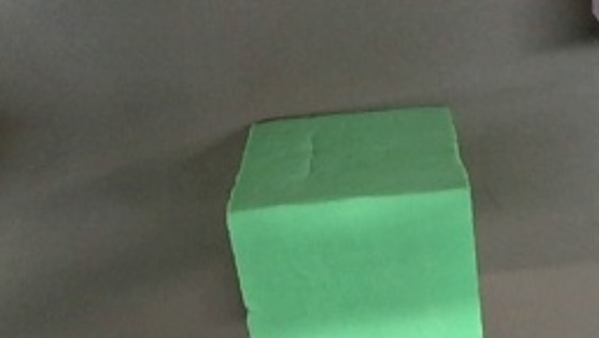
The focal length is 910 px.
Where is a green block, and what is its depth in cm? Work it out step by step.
Position in the image: (350, 206)
Edges: (237, 271), (474, 250)
Apparent size = sqrt((474 - 237)^2 + (271 - 250)^2) = 238 px
Actual size: about 5.9 cm
Depth = focal length * actual size / apparent size = 910 * 5.9 / 238 = 22.6 cm
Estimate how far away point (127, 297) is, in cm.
29.2
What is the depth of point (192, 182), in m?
0.280
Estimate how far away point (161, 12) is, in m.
0.262
